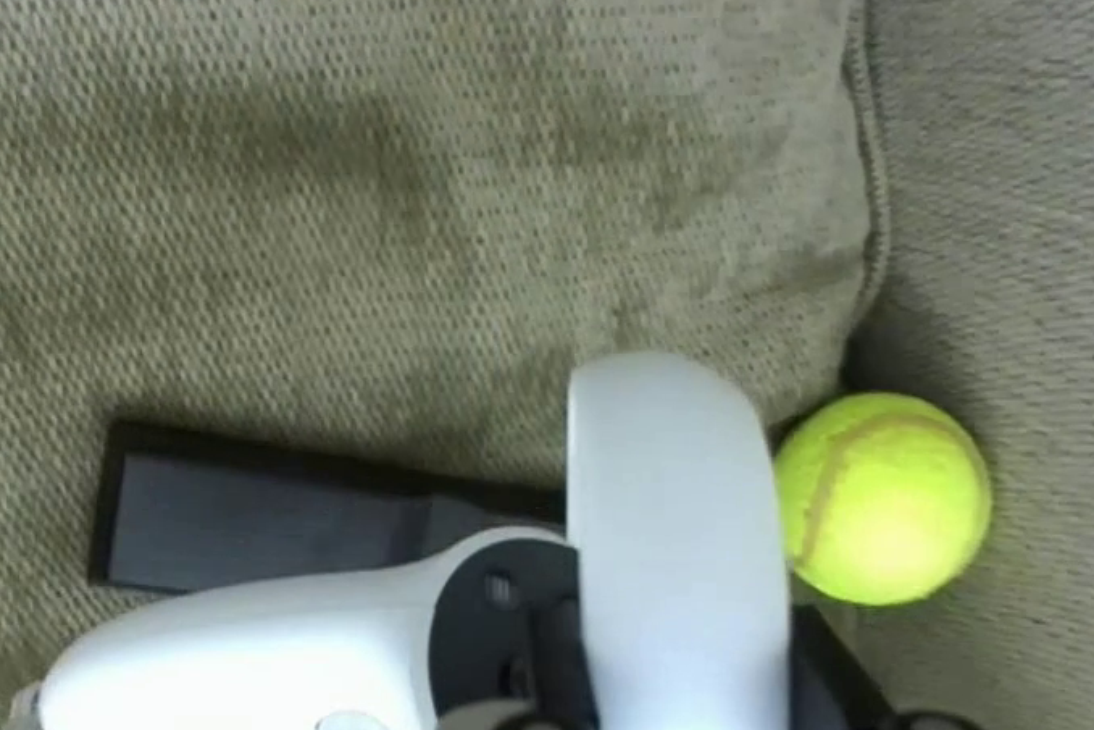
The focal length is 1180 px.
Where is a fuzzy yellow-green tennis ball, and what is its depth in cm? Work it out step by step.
Location: (878, 467)
Opposite edges: (871, 392), (898, 602)
Apparent size = √((898 - 871)² + (602 - 392)²) = 212 px
True size ≈ 6.0 cm
Distance from the camera = focal length × true size / apparent size = 1180 × 6.0 / 212 = 33.4 cm
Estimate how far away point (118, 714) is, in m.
0.210
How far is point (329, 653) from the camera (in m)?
0.203
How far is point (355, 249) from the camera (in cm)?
30.5
